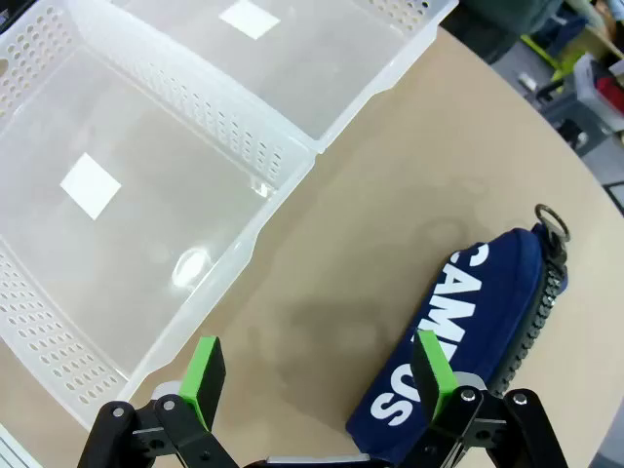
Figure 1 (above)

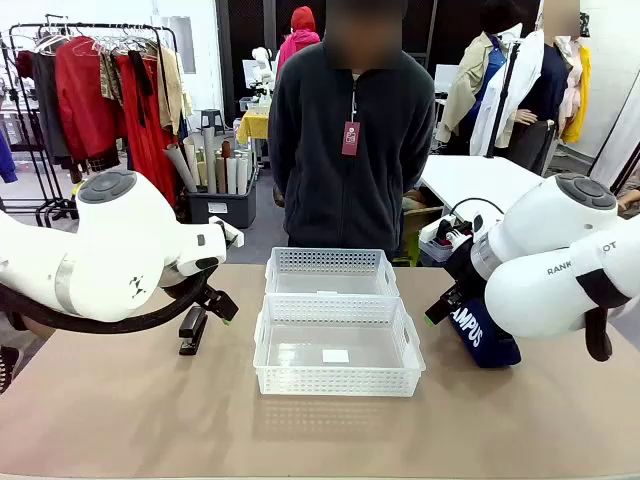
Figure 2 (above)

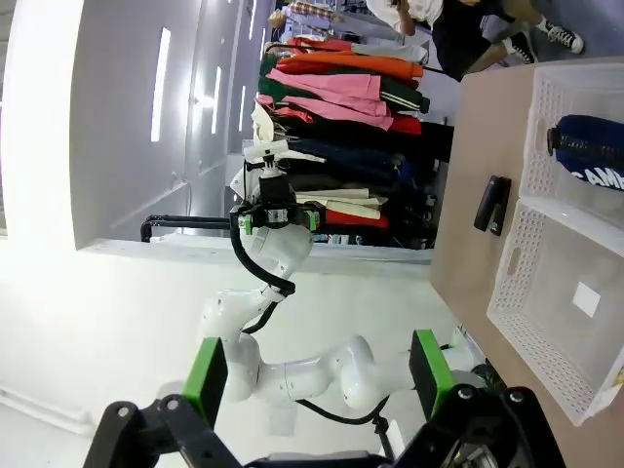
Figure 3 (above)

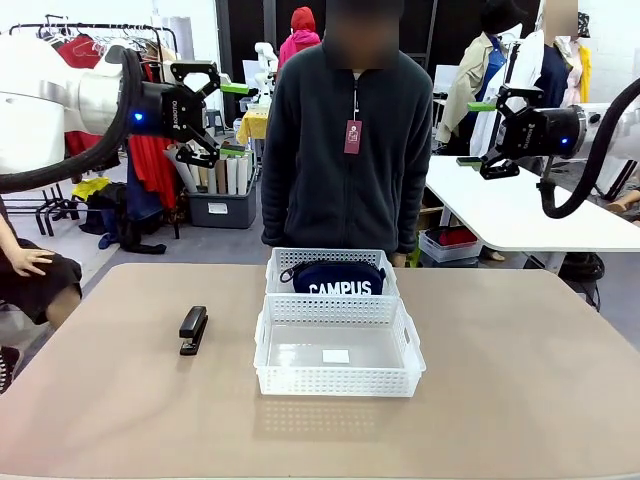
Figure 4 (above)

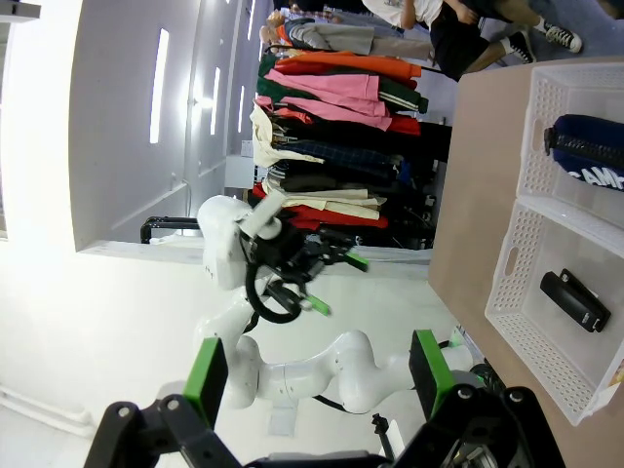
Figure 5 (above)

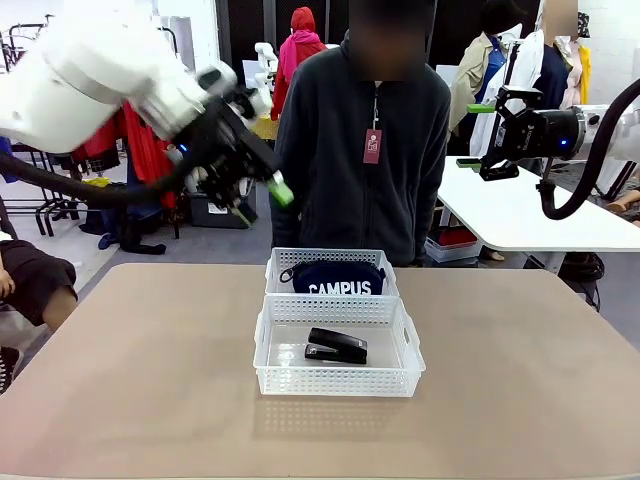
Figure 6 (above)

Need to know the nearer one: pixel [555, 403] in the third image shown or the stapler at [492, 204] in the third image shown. Pixel [555, 403] in the third image shown
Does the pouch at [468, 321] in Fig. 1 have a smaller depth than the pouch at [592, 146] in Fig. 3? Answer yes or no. Yes
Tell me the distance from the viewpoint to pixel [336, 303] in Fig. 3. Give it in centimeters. Roughly 201.3 centimetres
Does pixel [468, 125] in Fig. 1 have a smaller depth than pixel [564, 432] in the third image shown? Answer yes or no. Yes
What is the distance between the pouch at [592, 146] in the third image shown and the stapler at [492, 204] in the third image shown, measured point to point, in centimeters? Roughly 30.7 centimetres
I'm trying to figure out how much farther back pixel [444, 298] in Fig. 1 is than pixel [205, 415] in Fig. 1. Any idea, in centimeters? Roughly 14.9 centimetres
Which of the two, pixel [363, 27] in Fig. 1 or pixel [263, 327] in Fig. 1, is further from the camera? Pixel [363, 27] in Fig. 1
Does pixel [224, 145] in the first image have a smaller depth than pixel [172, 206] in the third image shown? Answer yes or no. Yes
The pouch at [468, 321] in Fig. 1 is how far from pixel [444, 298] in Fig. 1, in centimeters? Roughly 2.9 centimetres
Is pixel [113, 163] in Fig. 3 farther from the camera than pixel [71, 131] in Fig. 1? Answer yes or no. Yes
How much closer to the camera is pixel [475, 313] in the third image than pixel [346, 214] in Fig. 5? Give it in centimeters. 127.7 centimetres
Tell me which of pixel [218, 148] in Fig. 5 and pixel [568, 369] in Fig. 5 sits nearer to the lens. Pixel [568, 369] in Fig. 5
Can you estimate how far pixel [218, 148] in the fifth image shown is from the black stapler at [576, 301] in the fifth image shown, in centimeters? Roughly 499.8 centimetres
